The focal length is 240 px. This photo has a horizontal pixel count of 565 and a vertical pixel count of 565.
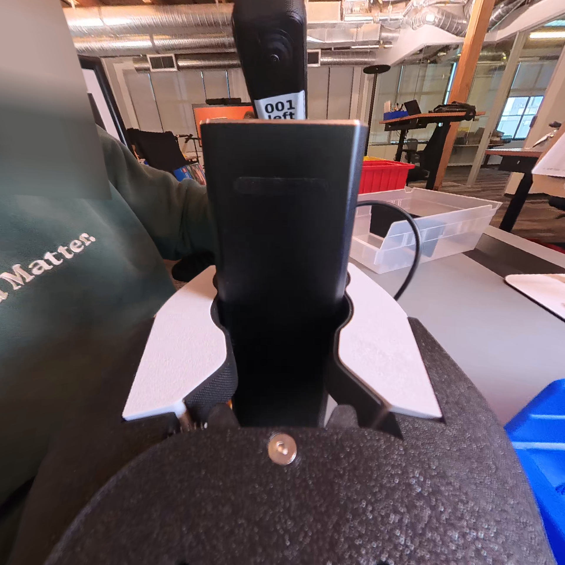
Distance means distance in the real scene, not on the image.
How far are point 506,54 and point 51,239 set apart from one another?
7399mm

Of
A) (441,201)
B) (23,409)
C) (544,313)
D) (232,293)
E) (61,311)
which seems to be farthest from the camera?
(441,201)

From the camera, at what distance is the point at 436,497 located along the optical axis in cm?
4.3

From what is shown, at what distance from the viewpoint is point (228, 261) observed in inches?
3.36

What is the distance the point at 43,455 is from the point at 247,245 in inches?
8.47

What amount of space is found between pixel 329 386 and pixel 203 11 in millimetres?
6383

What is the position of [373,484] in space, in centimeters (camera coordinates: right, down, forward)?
(1.7, 3.8, 4.5)

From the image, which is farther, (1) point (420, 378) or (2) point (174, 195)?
(2) point (174, 195)

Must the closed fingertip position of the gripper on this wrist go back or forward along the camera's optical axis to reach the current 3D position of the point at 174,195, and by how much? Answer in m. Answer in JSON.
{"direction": "forward", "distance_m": 0.224}

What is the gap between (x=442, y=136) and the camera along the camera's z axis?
2947 mm

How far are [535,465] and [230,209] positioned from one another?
22.1cm

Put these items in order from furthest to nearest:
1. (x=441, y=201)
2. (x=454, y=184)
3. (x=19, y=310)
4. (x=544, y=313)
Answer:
(x=454, y=184) → (x=441, y=201) → (x=544, y=313) → (x=19, y=310)

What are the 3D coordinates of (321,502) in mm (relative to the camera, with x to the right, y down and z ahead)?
(7, 39, 42)

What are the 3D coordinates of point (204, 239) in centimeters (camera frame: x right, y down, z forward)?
(-12.8, -7.2, 39.1)

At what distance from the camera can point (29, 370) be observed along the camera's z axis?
0.567ft

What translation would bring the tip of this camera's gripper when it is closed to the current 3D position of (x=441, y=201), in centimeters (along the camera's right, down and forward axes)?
(38.5, -18.7, 42.8)

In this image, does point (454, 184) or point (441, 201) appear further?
point (454, 184)

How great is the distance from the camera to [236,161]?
0.068 meters

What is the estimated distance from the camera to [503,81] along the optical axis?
13.594 feet

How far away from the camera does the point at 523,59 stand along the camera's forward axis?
4.220 m

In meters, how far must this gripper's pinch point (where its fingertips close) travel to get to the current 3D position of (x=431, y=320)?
0.282

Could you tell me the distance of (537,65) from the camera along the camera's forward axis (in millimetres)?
4266

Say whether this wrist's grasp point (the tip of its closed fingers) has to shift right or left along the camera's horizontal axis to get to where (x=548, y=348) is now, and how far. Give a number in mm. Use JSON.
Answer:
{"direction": "right", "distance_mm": 315}

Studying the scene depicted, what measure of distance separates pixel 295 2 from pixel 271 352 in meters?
0.189

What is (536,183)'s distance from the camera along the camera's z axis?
36.7cm

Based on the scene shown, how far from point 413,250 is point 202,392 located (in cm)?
47.2
